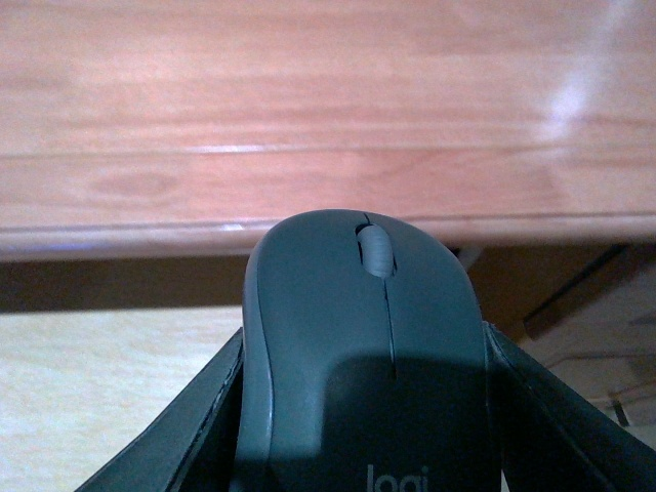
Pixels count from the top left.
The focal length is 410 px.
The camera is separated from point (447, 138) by 21 cm.
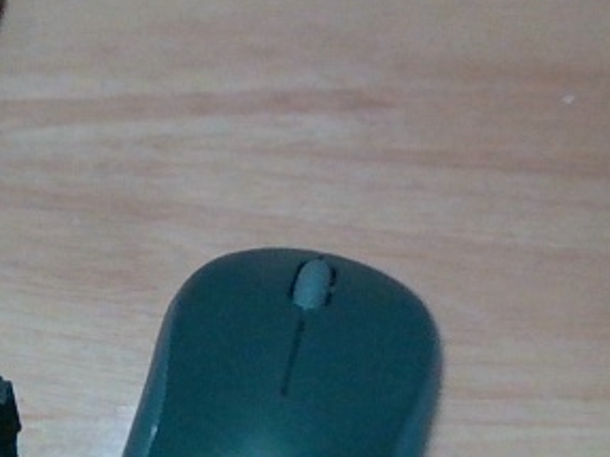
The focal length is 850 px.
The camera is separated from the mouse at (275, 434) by 15 cm.
